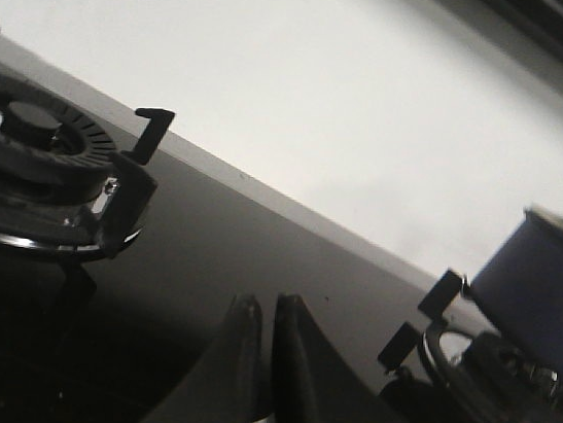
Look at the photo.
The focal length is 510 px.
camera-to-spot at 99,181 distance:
31 centimetres
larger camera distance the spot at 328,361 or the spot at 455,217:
the spot at 455,217
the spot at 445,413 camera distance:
36 centimetres
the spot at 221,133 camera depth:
57 centimetres
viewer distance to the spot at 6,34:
50 centimetres
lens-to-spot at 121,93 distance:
54 centimetres
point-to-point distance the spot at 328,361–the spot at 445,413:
32 centimetres
